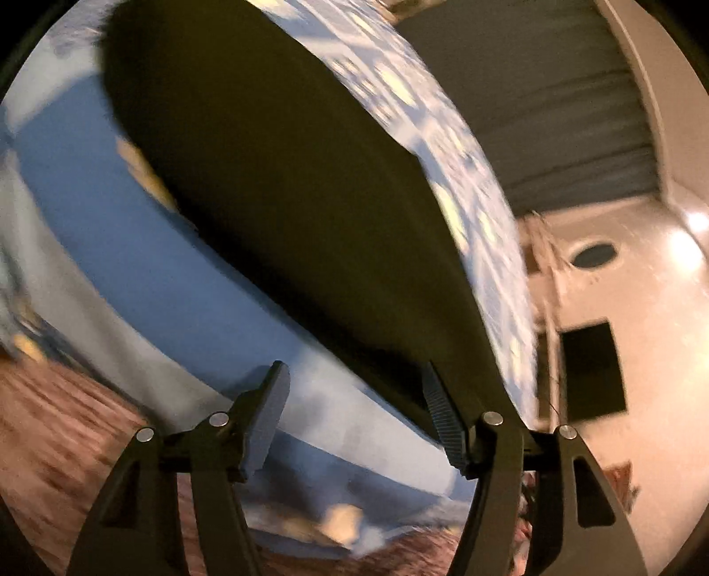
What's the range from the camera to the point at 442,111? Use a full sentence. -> Along the camera's viewing axis, the point at 442,111 is 70.4 cm out.
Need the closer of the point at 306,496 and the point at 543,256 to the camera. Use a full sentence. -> Of the two, the point at 306,496 and the point at 543,256, the one nearest the camera is the point at 306,496.
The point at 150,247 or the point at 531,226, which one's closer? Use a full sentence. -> Between the point at 531,226 and the point at 150,247, the one closer to the camera is the point at 150,247.
